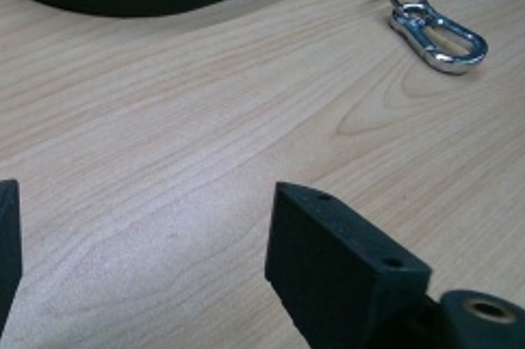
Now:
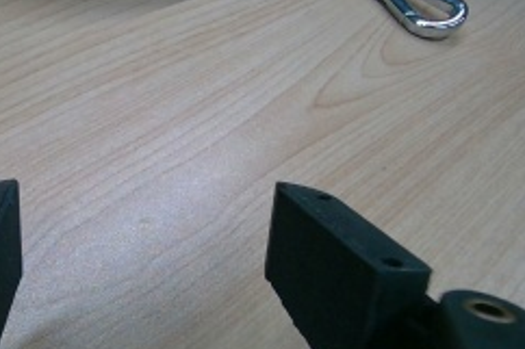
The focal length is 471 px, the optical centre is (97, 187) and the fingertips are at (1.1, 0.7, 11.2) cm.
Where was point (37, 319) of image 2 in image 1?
[70, 326]
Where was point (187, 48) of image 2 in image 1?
[215, 71]
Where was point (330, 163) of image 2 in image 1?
[353, 189]
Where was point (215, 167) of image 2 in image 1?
[242, 188]
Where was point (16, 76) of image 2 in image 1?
[50, 91]
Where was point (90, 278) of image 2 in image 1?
[120, 289]
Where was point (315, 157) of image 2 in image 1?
[338, 182]
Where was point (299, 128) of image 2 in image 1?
[322, 154]
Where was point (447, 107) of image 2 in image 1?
[466, 140]
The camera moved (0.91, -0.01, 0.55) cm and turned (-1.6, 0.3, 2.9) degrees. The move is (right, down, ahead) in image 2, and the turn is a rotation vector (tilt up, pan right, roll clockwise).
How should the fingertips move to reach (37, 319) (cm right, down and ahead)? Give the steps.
Same point in image 1: (70, 326)
Lens distortion: small
Without the rotation = (70, 326) rotated by (1.6, -0.3, -2.9) degrees = (74, 313)
Shift in x = 74 - 37 = 37 px
Pixels from centre = 74 - 97 = -23 px
Depth = (focal length · move right - pixels from centre · move ahead) / shift = (471 · 0.91 - (-23) · 0.55) / 37 = (428.61 - (-12.65)) / 37 = 441.26 / 37 = 11.9 cm
Right of the camera = (x - centre x) · depth / focal length = (37 - 97) · 11.9 / 471 = -1.5 cm
Down from the camera = (y - centre y) · depth / focal length = (319 - 187) · 11.9 / 471 = 3.3 cm
Offset = (right, down, depth) - fingertips = (-1.5, 3.3, 11.9) - (1.1, 0.7, 11.2) = (-2.6, 2.6, 0.7) cm
Would the fingertips close on that exact spot? no
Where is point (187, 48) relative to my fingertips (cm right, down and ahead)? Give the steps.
Same point in image 1: (215, 71)
Lens distortion: small
Without the rotation = (215, 71) rotated by (1.6, -0.3, -2.9) degrees = (207, 51)
Shift in x = 207 - 187 = 20 px
Pixels from centre = 207 - 97 = 110 px
Depth = (focal length · move right - pixels from centre · move ahead) / shift = (471 · 0.91 - 110 · 0.55) / 20 = (428.61 - 60.5) / 20 = 368.11 / 20 = 18.4 cm
Right of the camera = (x - centre x) · depth / focal length = (187 - 97) · 18.4 / 471 = 3.5 cm
Down from the camera = (y - centre y) · depth / focal length = (48 - 187) · 18.4 / 471 = -5.4 cm
Offset = (right, down, depth) - fingertips = (3.5, -5.4, 18.4) - (1.1, 0.7, 11.2) = (2.4, -6.1, 7.2) cm
Would the fingertips close on that exact spot? no
